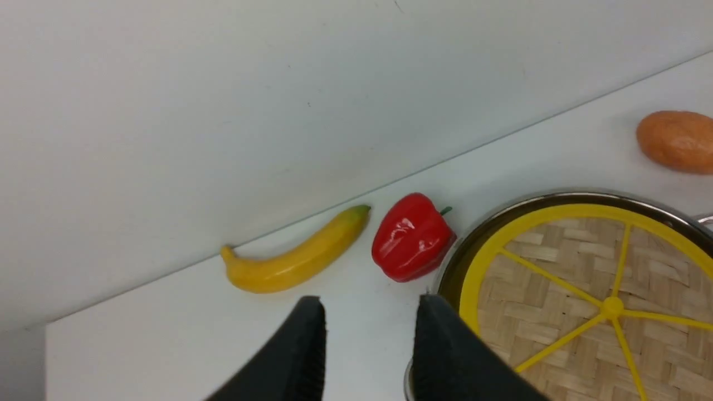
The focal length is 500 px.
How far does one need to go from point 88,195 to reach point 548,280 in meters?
0.426

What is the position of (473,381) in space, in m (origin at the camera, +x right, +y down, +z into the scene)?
(0.018, 0.027, 0.079)

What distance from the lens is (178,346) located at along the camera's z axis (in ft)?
1.863

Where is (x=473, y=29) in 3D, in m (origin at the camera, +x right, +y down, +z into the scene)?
(0.108, -0.168, 0.477)

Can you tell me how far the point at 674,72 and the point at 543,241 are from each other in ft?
1.253

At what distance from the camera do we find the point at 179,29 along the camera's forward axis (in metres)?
0.381

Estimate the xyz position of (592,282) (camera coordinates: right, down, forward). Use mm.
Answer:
(188, 61, 406)

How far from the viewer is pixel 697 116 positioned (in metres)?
0.528

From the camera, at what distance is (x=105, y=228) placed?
52.6 cm

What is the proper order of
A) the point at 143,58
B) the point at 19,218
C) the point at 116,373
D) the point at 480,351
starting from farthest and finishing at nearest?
1. the point at 116,373
2. the point at 19,218
3. the point at 143,58
4. the point at 480,351

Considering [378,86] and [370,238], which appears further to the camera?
[370,238]

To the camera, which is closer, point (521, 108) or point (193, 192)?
point (193, 192)

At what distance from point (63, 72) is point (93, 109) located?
4.0 centimetres

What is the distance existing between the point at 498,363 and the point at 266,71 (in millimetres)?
393

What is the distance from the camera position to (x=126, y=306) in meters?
0.610

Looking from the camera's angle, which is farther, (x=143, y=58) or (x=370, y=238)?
(x=370, y=238)

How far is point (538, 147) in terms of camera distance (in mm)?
623

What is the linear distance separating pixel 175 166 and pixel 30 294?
0.250m

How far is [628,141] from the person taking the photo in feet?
1.994

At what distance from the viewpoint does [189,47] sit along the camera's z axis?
39.5cm

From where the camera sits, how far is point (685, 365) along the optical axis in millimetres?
363

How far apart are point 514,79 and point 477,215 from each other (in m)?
0.156

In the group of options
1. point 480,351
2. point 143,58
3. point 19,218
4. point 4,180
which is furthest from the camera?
point 19,218
